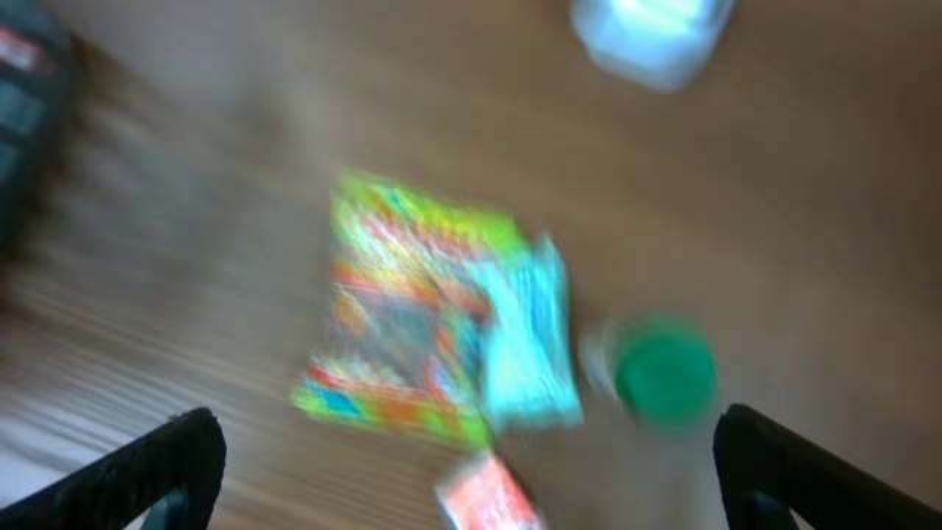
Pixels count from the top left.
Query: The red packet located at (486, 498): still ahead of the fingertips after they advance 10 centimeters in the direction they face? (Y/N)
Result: Y
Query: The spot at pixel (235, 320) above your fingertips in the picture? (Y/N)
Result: Y
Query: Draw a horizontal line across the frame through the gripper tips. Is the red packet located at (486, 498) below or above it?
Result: below
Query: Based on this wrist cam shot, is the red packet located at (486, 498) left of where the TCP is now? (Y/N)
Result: N
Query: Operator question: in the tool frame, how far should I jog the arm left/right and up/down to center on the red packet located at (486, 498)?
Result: right: 1.1 centimeters, then down: 23.2 centimeters
